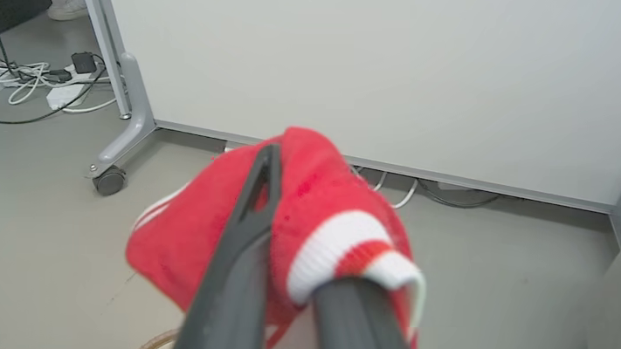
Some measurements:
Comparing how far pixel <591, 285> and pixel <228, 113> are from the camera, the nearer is pixel <591, 285>.
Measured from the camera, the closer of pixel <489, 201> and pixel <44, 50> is pixel <489, 201>.
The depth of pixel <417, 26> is 63.6 cm.
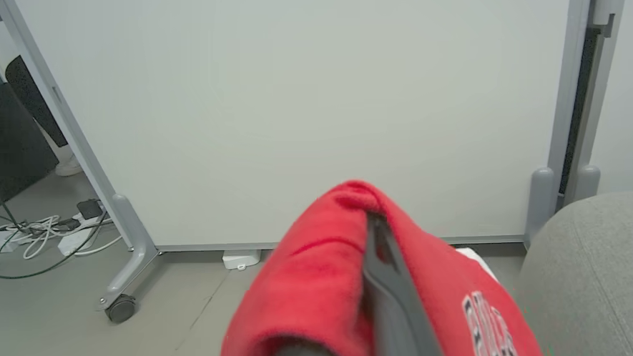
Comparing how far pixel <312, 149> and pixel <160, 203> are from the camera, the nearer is pixel <312, 149>.
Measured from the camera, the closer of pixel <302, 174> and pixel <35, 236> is pixel <302, 174>.
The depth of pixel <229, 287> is 88.5 cm.
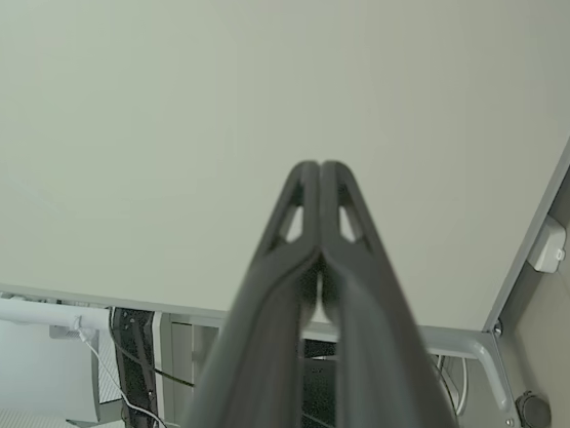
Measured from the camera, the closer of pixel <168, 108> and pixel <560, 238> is pixel <168, 108>.
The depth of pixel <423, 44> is 68.2 cm.
